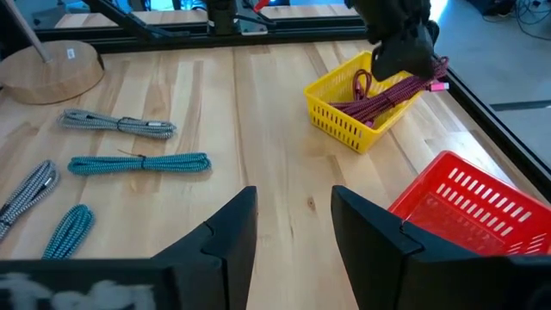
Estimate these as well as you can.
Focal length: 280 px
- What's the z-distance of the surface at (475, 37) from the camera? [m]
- 2.356 meters.
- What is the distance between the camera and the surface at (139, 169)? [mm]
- 340 millimeters.
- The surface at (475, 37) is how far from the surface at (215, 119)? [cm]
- 281.7 centimeters.
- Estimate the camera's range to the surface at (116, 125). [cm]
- 37.7 centimeters.
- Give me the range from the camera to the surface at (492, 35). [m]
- 2.381 meters.
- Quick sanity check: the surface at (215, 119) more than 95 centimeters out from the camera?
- No.
